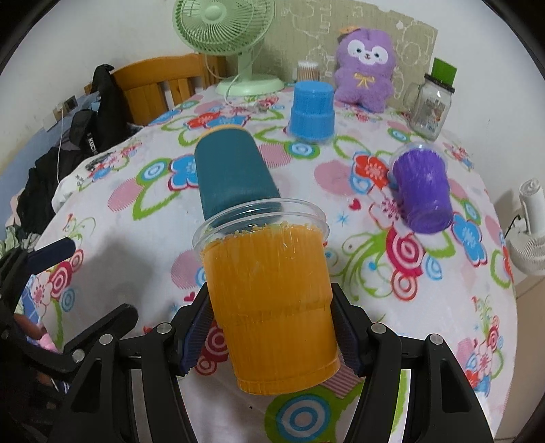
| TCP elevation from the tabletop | 3 centimetres. |
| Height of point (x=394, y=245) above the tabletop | 0 centimetres. |
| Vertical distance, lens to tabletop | 15 centimetres. |
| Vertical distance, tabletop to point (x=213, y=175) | 5 centimetres. |
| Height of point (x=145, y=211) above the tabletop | 0 centimetres. |
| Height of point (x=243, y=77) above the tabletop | 3 centimetres. |
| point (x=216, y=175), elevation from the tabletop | 5 centimetres. |
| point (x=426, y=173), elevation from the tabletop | 6 centimetres. |
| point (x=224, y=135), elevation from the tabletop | 6 centimetres. |
